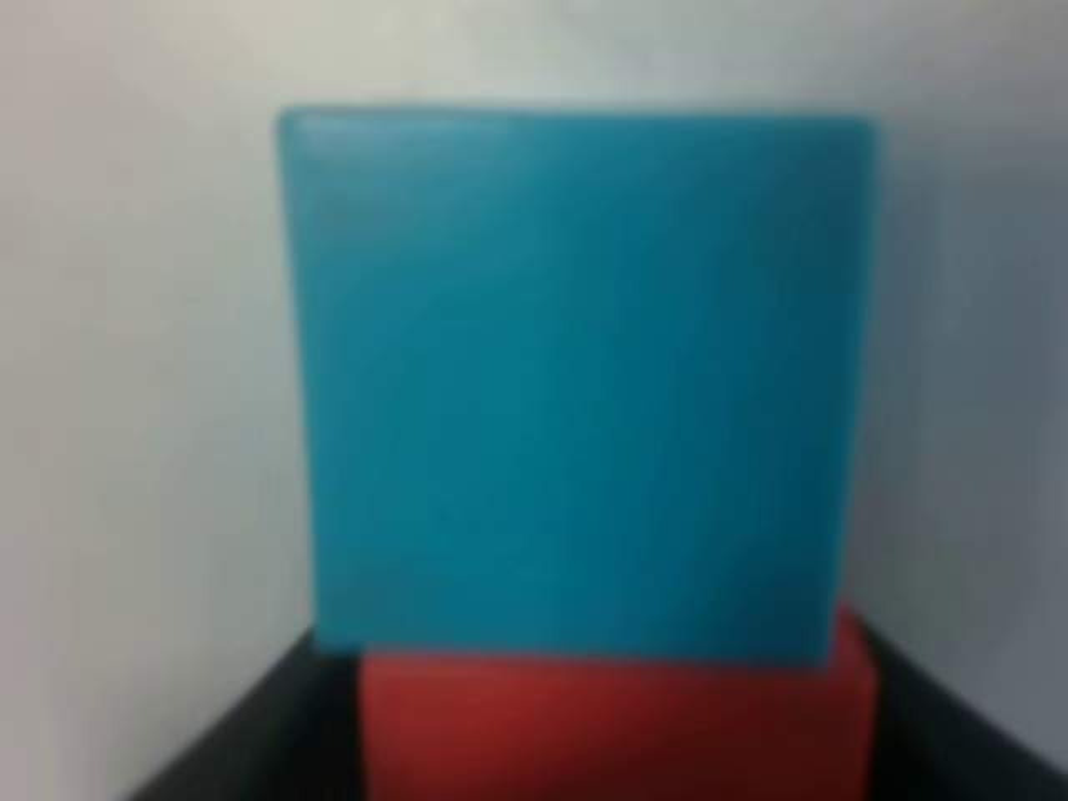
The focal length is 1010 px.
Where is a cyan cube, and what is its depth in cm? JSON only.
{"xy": [576, 384], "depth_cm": 8.5}
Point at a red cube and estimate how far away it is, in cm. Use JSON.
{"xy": [619, 728], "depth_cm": 9.5}
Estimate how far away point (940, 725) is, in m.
0.105
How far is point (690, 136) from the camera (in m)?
0.078
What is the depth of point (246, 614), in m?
0.129
